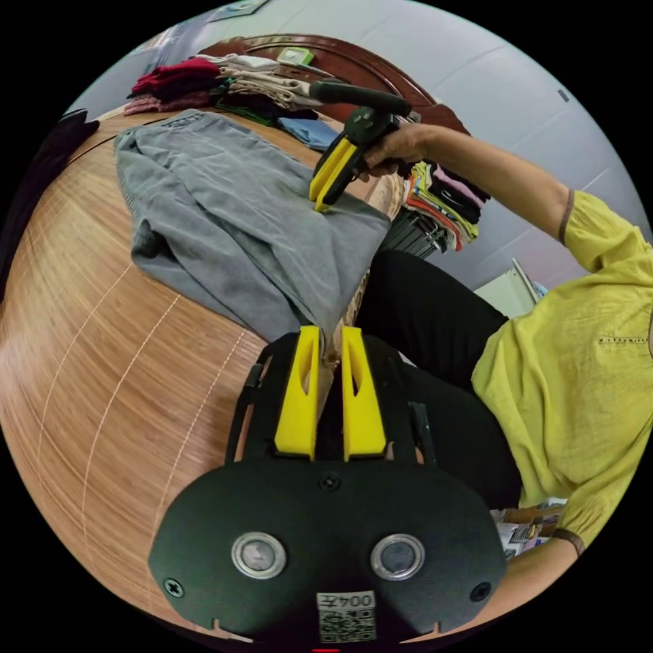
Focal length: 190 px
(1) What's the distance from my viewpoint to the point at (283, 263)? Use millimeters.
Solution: 272 millimetres
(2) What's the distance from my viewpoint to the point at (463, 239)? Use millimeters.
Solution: 1074 millimetres
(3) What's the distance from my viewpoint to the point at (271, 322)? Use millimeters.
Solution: 231 millimetres
